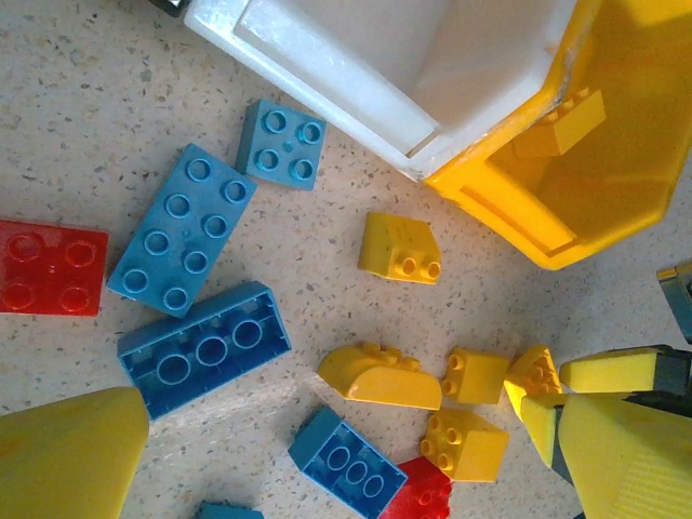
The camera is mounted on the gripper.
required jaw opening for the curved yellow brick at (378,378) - 3 centimeters.
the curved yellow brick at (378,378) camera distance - 21 centimeters.
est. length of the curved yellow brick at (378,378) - 6 centimeters.
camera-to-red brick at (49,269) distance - 14 centimeters.
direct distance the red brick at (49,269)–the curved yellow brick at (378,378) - 15 centimeters.
